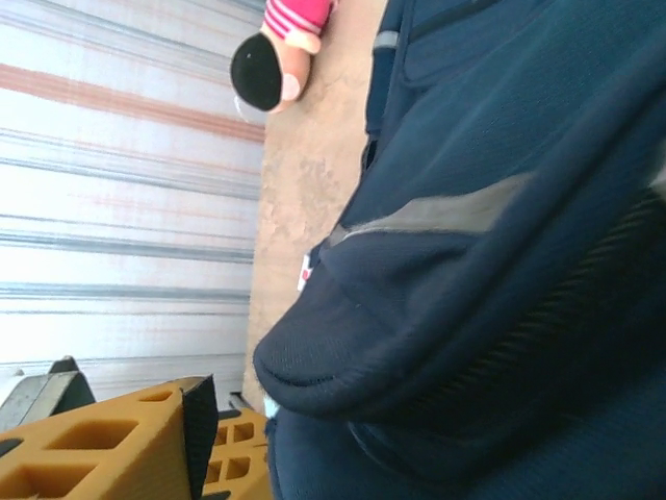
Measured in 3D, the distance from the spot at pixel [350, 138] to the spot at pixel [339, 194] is 0.06 metres.
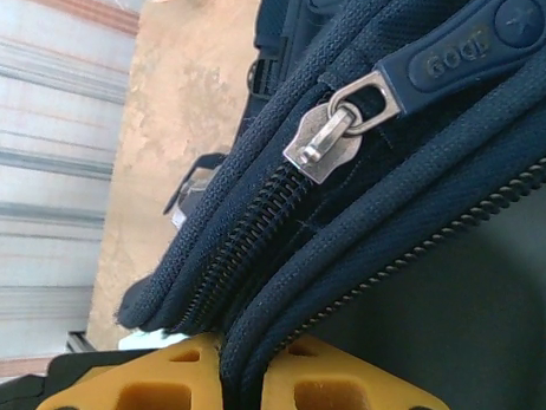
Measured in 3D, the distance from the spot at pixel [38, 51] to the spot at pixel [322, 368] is 0.66 metres.
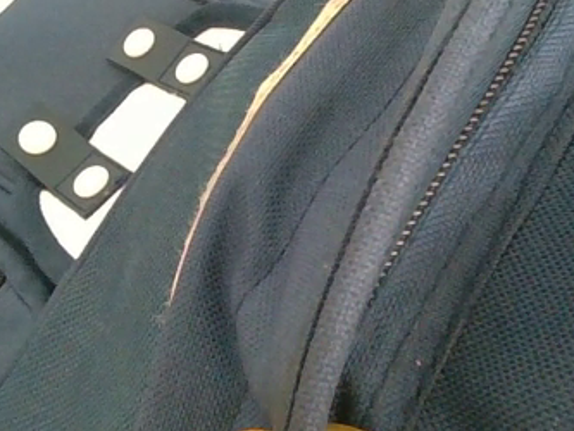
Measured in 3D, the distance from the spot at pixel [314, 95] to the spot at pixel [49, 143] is 0.22 metres.
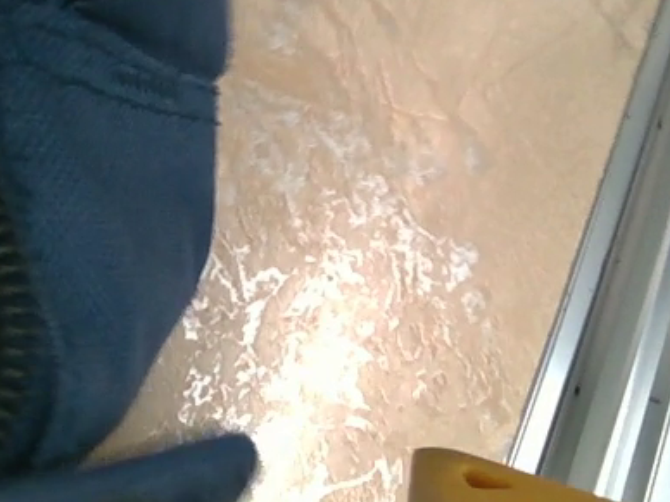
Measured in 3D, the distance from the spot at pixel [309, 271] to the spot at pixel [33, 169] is 0.09 metres.
